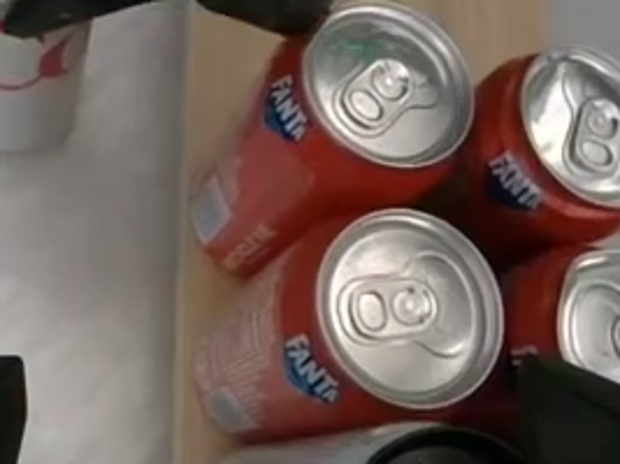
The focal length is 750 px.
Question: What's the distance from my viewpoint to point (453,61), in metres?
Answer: 0.234m.

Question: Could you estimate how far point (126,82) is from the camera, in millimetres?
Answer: 373mm.

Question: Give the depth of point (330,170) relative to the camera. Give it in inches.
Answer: 8.7in.

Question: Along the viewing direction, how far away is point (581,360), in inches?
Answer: 8.6in.

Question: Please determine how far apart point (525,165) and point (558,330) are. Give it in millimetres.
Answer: 52mm.

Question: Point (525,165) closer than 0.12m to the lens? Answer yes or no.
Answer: No.

